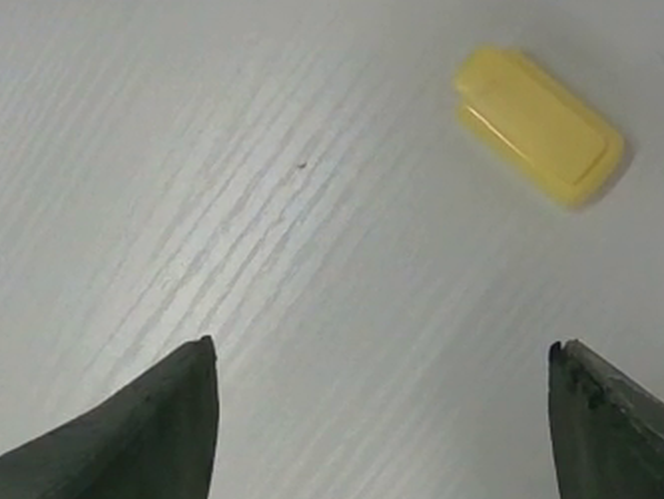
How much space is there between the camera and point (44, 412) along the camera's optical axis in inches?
10.09

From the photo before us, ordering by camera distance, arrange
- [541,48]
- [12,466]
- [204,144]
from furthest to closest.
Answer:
[204,144]
[541,48]
[12,466]

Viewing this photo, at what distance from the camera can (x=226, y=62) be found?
0.808 feet

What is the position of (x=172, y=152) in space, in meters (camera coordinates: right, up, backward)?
(-0.045, 0.027, -0.249)

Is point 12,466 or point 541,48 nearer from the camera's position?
point 12,466

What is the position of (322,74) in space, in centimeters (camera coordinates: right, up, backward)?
(-0.2, 4.8, -24.0)

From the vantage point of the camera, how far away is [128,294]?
0.251 m

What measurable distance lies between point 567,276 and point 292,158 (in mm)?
82

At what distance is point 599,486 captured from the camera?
0.110m

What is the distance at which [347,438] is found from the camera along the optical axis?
23.5cm

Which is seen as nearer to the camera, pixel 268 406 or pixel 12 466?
pixel 12 466

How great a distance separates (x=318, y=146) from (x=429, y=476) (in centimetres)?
9.5

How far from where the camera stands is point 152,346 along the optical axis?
24.9 centimetres

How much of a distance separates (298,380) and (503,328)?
5.8 centimetres

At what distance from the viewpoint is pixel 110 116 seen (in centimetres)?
25.4

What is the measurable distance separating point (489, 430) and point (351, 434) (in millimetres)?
37

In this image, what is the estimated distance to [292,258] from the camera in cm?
24.0

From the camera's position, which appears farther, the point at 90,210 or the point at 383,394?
the point at 90,210

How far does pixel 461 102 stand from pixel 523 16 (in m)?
0.033

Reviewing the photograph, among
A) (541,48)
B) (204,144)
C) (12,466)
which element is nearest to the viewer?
(12,466)

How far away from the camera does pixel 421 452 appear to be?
23.1cm

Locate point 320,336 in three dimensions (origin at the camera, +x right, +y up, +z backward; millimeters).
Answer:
(-3, -24, -238)

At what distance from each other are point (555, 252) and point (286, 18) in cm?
9.8
